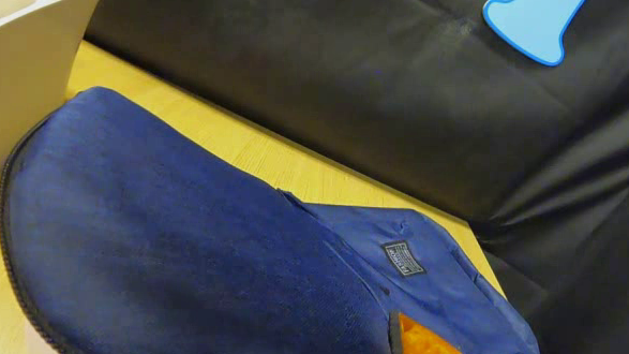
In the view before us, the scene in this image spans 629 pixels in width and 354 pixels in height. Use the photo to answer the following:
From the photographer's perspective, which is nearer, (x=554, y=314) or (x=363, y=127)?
(x=363, y=127)

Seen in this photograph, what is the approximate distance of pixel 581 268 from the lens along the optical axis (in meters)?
0.590

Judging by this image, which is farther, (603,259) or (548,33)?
(603,259)

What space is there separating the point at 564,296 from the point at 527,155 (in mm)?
432

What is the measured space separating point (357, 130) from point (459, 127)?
0.165m

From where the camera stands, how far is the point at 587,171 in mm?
519

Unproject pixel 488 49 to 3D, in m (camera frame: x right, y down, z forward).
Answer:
(0.252, -0.221, 0.437)

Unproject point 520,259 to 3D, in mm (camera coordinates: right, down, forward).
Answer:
(446, 213, 642)

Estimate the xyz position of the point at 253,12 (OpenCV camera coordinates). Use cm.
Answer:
(-10.0, -26.4, 44.0)

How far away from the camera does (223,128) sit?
0.493m

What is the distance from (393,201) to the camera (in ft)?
1.857

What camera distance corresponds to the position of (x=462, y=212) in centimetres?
61.0

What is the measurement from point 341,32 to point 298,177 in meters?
0.242

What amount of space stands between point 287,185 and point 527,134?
411 mm

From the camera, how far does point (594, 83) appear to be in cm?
43.2

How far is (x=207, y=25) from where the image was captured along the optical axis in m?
0.459

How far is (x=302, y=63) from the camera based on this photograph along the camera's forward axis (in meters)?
0.479

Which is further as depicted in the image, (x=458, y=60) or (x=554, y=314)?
(x=554, y=314)

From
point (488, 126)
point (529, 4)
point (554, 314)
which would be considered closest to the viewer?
point (529, 4)

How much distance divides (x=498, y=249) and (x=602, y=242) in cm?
26.3

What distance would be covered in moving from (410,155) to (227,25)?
1.232ft

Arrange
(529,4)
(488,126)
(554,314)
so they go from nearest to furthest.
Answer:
(529,4)
(488,126)
(554,314)

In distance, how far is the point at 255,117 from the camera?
538 mm
